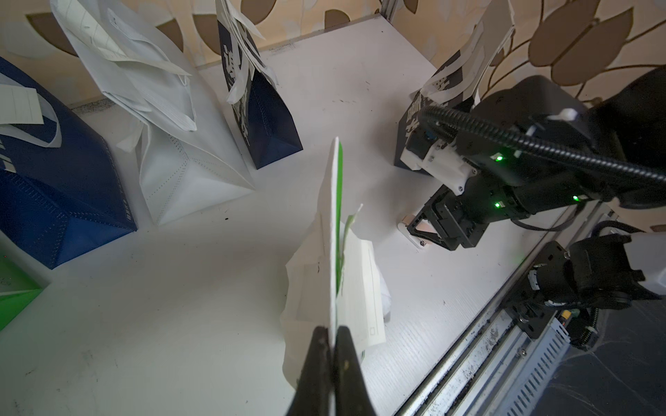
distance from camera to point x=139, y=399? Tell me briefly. Close to 285 millimetres.
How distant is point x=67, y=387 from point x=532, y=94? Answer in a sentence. They're about 565 millimetres apart.
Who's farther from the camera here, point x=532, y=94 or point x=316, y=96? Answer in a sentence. Point x=316, y=96 is deeper.
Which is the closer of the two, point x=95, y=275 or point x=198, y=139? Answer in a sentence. Point x=198, y=139 is the nearer one.
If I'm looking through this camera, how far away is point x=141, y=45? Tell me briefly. Around 292 millimetres.
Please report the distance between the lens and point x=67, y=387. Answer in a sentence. It's roughly 280 millimetres from the lens.
